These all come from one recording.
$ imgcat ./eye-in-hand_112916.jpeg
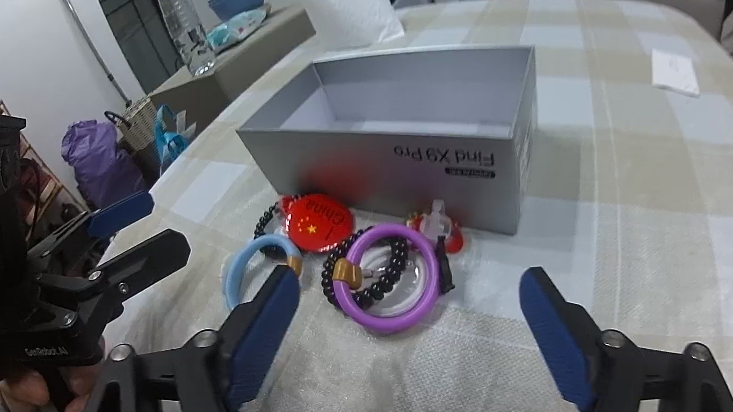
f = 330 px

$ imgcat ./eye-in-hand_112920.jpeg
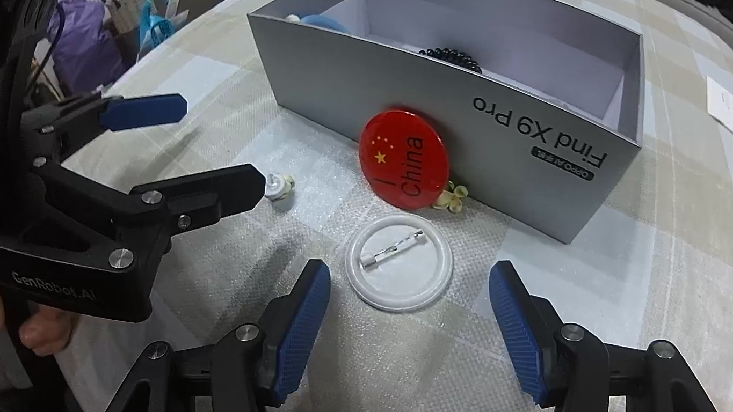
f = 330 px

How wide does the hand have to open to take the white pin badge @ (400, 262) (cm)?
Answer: Approx. 4.2 cm.
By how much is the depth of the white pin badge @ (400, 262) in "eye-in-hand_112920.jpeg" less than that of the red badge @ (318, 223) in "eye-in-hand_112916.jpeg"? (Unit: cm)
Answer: 6.3 cm.
